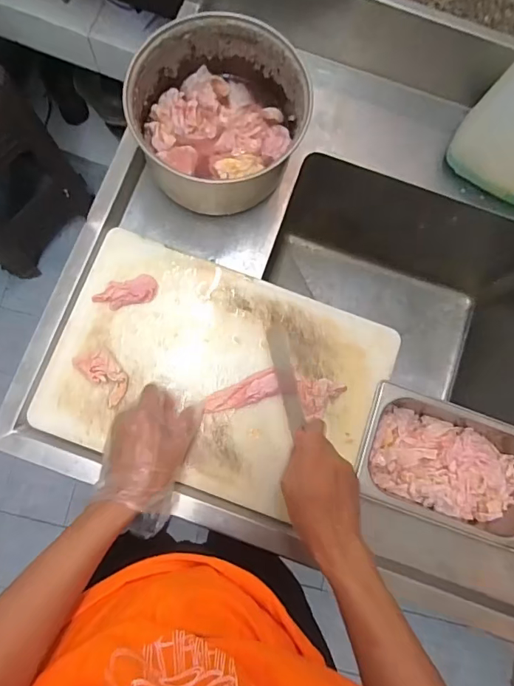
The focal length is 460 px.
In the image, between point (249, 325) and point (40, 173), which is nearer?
point (249, 325)

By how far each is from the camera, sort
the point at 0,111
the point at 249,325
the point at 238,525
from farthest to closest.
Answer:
the point at 0,111
the point at 249,325
the point at 238,525

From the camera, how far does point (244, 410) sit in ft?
2.036

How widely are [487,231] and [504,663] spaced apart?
1.220 m

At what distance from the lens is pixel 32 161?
3.944ft

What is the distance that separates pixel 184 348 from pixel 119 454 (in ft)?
0.634

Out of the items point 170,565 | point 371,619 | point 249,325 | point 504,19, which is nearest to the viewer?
point 371,619

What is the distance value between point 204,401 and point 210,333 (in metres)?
0.099

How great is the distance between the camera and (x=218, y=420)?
61.7cm

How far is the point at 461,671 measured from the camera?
1305 mm

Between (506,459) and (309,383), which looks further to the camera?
(506,459)

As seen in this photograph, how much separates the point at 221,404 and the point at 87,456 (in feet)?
0.626

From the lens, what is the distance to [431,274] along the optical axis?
97.7cm

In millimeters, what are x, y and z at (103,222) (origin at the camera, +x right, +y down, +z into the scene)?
(-225, -176, 651)

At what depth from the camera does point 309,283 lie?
98.1 cm

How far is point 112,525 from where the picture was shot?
17.66 inches

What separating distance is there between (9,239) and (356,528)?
1275mm

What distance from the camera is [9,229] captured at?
1.281 m

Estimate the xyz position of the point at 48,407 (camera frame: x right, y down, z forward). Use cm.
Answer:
(-28.0, 8.6, 59.2)

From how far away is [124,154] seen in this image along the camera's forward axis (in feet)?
2.115

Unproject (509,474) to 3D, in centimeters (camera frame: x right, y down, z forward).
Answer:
(36.6, 19.0, 69.3)

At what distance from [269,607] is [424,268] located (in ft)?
2.433

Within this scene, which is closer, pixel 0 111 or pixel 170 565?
pixel 170 565
